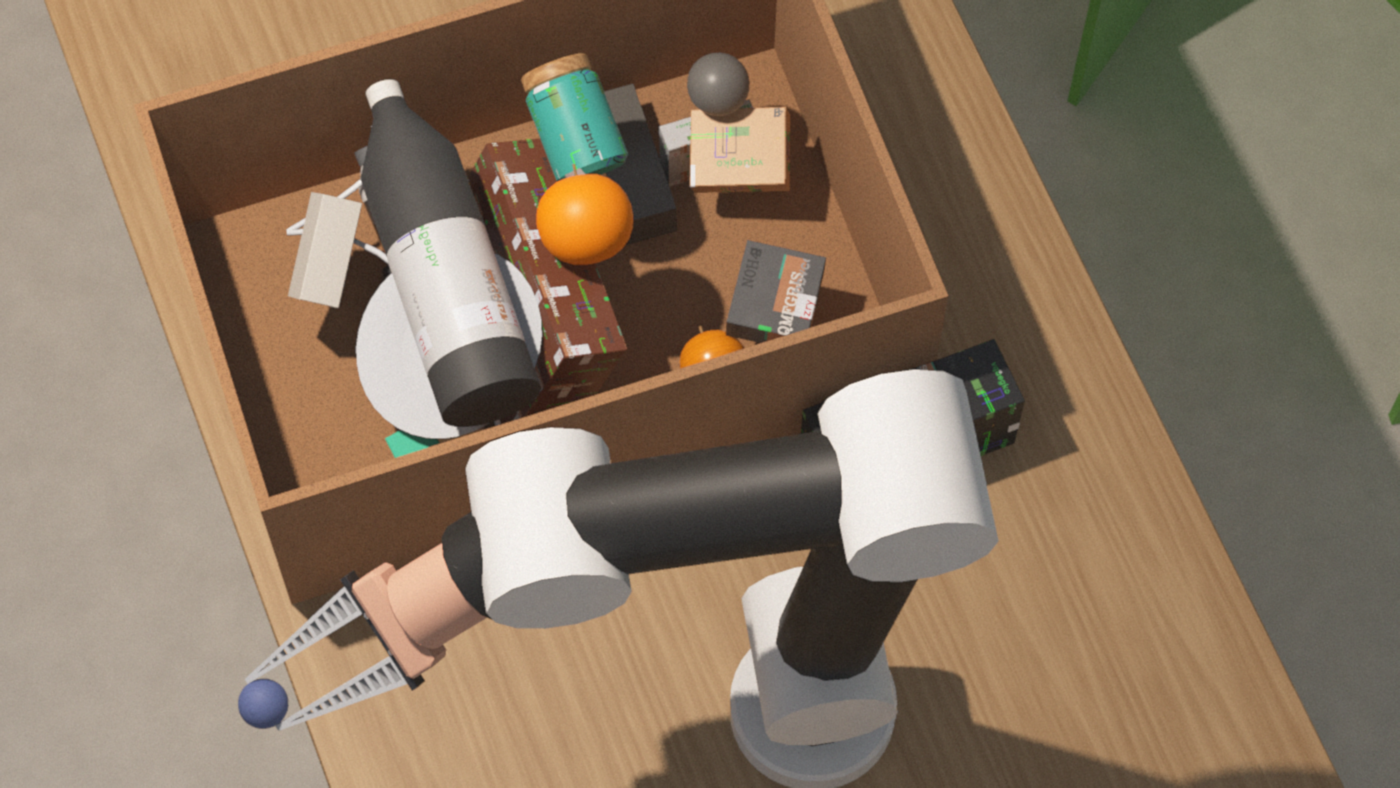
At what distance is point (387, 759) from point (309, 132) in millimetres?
572

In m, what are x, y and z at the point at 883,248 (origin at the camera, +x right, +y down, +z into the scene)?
(0.163, -0.129, 2.789)

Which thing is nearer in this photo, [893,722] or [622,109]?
[893,722]

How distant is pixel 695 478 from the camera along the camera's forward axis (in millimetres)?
2283

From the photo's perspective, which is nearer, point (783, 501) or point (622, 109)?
point (783, 501)

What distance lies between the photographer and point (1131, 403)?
2.85 m

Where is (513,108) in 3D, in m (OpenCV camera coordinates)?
(-0.174, -0.266, 2.925)

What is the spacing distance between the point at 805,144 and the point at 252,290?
0.53 metres

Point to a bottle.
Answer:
(444,267)

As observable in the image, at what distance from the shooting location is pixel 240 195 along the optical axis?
9.506 feet

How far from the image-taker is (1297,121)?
13.105ft

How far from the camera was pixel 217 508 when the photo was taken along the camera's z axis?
3772 millimetres

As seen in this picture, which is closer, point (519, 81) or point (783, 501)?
point (783, 501)

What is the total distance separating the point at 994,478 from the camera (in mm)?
2815

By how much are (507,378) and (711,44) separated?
48.8 centimetres

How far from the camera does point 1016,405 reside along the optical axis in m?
2.74

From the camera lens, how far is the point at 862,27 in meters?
3.00

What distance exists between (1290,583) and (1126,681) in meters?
1.05
